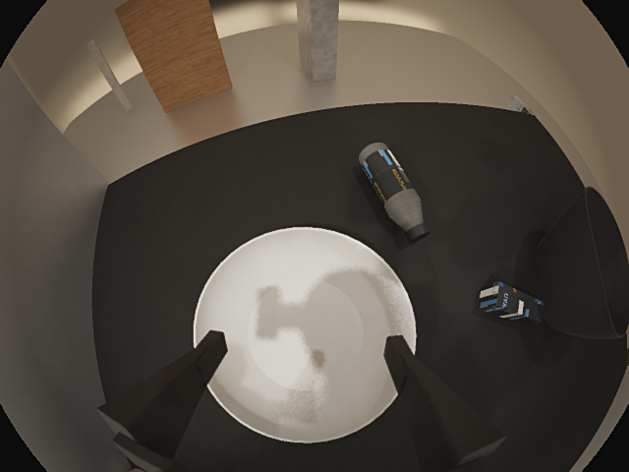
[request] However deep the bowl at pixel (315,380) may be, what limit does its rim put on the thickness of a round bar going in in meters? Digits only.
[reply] 0.21
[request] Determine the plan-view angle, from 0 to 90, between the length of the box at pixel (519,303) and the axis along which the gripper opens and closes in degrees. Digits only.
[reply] 22
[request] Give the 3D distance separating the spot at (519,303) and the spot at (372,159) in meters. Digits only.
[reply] 0.29
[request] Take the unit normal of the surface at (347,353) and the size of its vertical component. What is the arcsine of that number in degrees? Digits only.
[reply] 90
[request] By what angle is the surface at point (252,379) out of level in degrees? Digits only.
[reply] 37
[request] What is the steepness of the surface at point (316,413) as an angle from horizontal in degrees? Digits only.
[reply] 47
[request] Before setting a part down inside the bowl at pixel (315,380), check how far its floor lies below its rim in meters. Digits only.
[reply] 0.06
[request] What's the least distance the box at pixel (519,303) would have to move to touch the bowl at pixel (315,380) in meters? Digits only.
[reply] 0.13
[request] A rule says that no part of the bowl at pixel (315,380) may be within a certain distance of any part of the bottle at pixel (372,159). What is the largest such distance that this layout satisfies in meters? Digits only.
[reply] 0.06
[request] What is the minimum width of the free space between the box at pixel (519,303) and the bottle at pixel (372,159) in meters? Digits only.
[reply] 0.12
